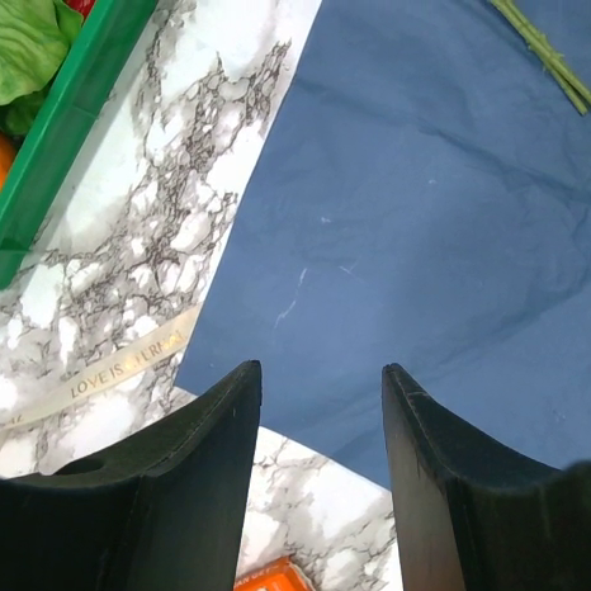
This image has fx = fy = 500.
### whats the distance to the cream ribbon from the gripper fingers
approx 30.1 centimetres

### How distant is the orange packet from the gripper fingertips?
The gap is 32.8 centimetres.

